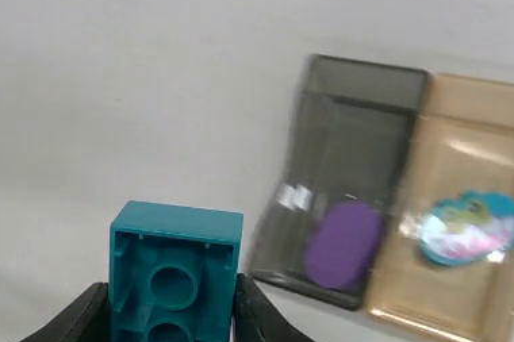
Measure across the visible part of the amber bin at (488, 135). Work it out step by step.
Real size ~ 17.0 cm
Edges: (432, 337), (507, 84)
Size in pixels = sqrt((507 - 432)**2 + (337 - 84)**2) = 264 px
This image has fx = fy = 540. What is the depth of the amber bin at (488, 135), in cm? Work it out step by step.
Distance from the camera = focal length * real size / size in pixels = 540 * 17.0 / 264 = 34.8 cm
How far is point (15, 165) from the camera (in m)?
0.521
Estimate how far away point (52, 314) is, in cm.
48.4
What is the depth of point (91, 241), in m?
0.478
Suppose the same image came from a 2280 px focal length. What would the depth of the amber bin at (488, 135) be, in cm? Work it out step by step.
Distance from the camera = focal length * real size / size in pixels = 2280 * 17.0 / 264 = 146.8 cm
